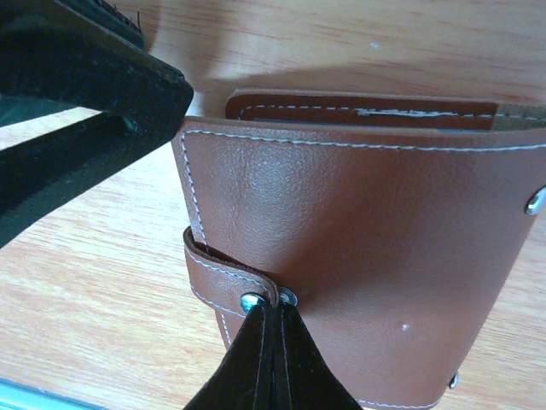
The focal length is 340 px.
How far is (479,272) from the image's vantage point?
8.3cm

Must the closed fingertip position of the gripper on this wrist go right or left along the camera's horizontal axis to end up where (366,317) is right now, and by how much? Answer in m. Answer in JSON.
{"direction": "right", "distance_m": 0.027}

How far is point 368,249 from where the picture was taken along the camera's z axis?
0.084 meters

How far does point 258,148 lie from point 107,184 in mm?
61

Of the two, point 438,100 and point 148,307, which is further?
point 148,307

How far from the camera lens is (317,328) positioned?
0.104 m

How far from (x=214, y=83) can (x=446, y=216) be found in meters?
0.061

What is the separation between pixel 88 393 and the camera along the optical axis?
22.2 cm

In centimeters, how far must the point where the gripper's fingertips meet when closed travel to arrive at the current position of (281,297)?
0.7

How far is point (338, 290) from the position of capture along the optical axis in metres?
0.093

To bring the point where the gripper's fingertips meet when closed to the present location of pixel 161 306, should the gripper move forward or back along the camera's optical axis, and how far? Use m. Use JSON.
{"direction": "forward", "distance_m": 0.046}

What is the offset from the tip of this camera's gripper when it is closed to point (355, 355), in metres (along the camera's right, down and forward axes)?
(0.027, 0.017, 0.015)

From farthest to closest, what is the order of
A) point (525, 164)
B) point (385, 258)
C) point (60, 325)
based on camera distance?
point (60, 325) → point (385, 258) → point (525, 164)

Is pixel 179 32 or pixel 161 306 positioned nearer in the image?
pixel 179 32

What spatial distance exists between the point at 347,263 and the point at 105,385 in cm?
19.8

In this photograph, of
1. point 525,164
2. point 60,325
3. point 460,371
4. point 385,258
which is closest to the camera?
point 525,164

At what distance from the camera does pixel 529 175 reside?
0.064m

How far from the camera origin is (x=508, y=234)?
0.075 m

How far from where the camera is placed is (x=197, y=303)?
0.440ft

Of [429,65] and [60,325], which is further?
[60,325]

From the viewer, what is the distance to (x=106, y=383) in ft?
0.670

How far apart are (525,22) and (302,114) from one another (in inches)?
1.76

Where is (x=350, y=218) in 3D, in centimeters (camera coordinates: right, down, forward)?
(1.9, 0.4, 7.9)

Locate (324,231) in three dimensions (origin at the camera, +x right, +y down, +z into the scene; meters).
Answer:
(0.013, 0.007, 0.083)

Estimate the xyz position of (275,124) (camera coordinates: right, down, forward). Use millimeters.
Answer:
(1, -17, 72)

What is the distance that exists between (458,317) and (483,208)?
4.0cm

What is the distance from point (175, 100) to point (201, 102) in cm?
1.8
